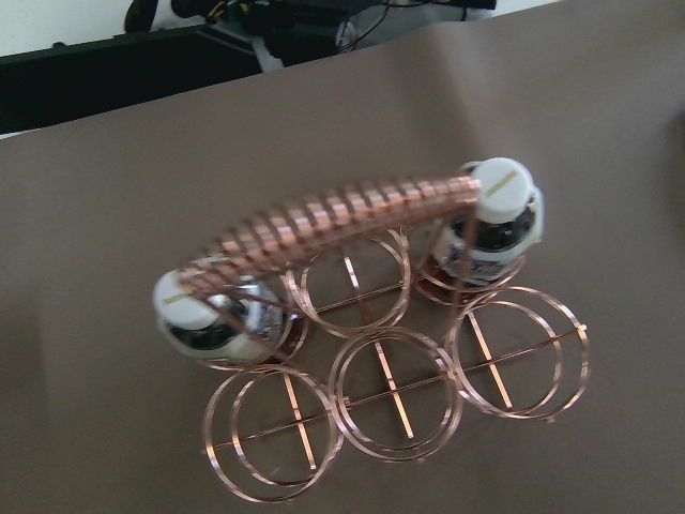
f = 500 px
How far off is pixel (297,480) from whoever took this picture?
Approx. 40.5 centimetres
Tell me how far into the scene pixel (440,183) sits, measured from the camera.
Approx. 27.3 centimetres
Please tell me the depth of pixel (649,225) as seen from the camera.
Approx. 46.6 centimetres
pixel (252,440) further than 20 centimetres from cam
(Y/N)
Y
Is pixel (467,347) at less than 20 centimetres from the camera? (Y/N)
N
